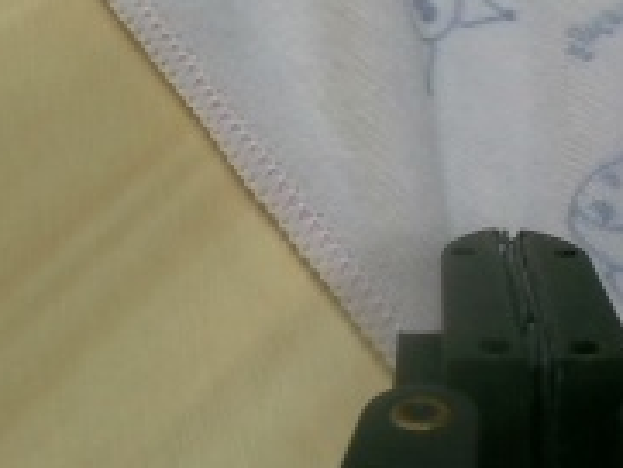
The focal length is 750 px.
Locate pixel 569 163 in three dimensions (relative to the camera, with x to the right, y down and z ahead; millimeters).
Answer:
(45, -12, 125)

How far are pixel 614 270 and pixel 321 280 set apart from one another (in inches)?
1.90

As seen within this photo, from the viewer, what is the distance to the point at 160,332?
0.12 meters

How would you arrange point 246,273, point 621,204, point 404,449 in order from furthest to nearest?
1. point 621,204
2. point 246,273
3. point 404,449

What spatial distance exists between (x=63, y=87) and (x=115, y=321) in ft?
0.14

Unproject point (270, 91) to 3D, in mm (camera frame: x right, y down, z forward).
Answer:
(-6, -22, 120)

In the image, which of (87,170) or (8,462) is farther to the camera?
(87,170)

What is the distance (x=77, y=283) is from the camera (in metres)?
0.12

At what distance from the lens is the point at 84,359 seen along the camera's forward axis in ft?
0.38

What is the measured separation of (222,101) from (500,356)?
0.06m

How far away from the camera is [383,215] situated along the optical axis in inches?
4.29

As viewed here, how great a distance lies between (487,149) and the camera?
0.12 meters

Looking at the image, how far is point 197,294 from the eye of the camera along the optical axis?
118 mm

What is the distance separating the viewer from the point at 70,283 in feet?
0.39

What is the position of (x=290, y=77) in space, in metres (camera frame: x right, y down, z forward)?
(-0.003, -0.025, 0.122)

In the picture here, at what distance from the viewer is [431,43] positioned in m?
0.14

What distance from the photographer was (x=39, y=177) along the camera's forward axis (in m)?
0.13

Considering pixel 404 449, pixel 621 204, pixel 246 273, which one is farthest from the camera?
pixel 621 204

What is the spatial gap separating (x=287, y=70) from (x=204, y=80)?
0.043 ft

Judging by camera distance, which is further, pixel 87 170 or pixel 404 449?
pixel 87 170

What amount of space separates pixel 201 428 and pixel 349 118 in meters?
0.05

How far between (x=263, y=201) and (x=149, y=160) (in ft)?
0.09
